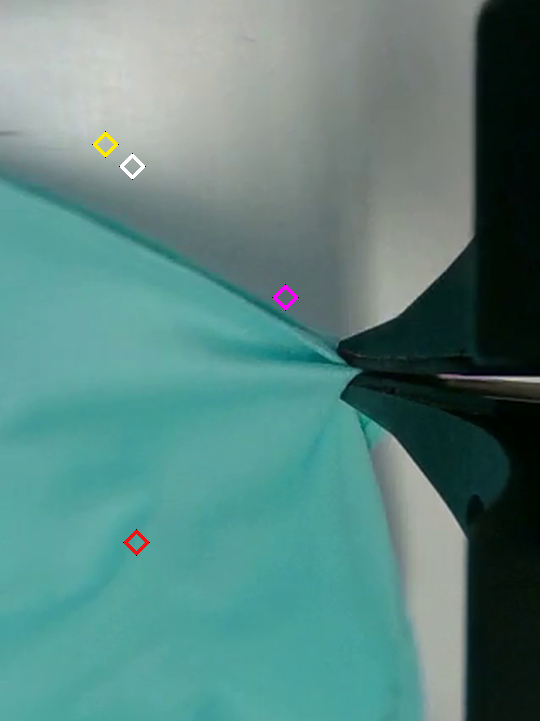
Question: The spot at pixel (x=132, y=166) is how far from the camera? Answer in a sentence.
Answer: The distance between the lens and the spot at pixel (x=132, y=166) is 0.282 m.

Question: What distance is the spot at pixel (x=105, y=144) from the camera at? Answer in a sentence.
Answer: Seen from the camera, the spot at pixel (x=105, y=144) lies at a depth of 0.278 m.

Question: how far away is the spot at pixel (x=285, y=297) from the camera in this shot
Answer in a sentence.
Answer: In camera coordinates, the spot at pixel (x=285, y=297) has a depth of 0.307 m.

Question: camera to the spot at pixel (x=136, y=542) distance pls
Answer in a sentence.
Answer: The distance from the camera to the spot at pixel (x=136, y=542) comes out to 0.281 m.

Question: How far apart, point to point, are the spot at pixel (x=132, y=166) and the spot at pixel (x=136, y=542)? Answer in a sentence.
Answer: Between the spot at pixel (x=132, y=166) and the spot at pixel (x=136, y=542), the distance is 0.159 m.

